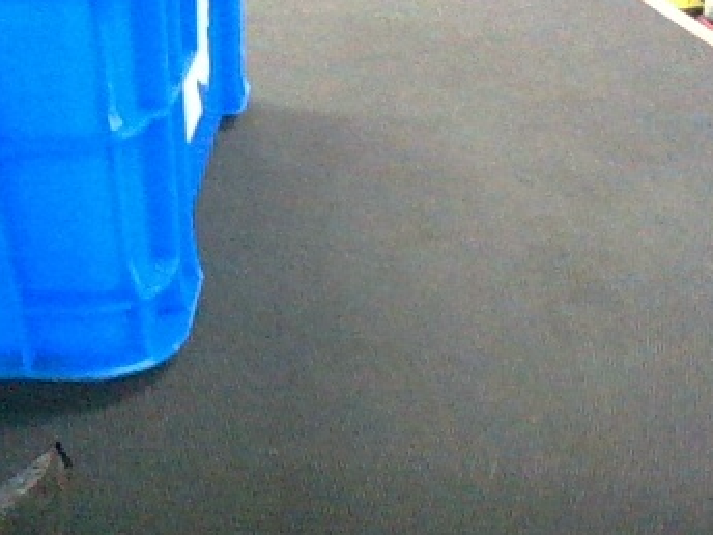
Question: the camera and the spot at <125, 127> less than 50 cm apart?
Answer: Yes

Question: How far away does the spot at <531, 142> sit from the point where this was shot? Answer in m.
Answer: I'd say 0.540 m.

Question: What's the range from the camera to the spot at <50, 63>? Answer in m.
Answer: Roughly 0.236 m.

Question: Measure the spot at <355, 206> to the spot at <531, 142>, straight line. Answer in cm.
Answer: I'd say 16.1 cm.

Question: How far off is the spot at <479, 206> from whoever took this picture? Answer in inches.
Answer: About 17.4 in from the camera.

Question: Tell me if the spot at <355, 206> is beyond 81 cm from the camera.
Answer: No

